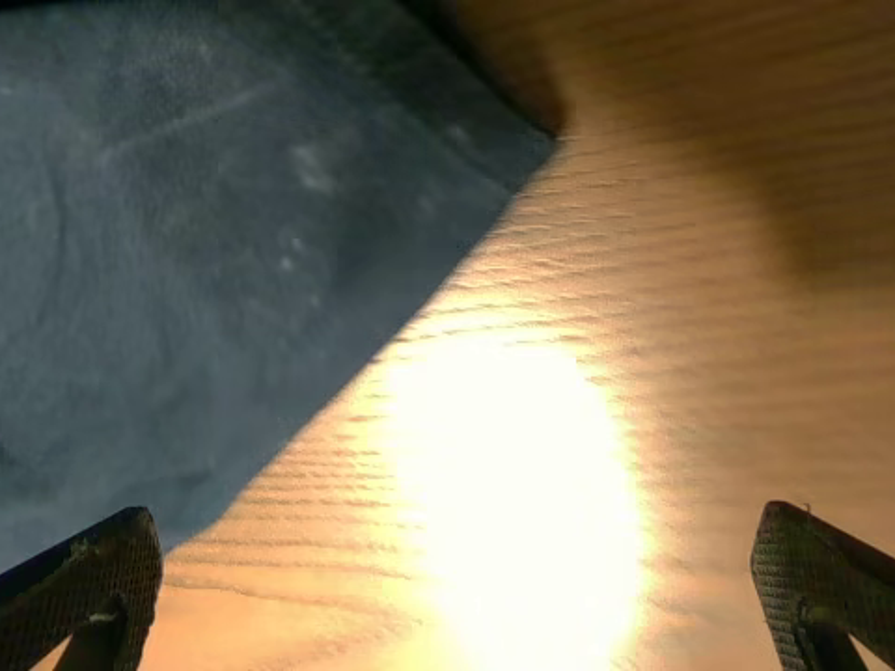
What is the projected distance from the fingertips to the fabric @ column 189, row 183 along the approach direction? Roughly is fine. Projected onto the approach axis, the distance from the fingertips to the fabric @ column 189, row 183 comes to 3 in.
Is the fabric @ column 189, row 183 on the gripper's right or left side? Measured against the claw, the fabric @ column 189, row 183 lies left.
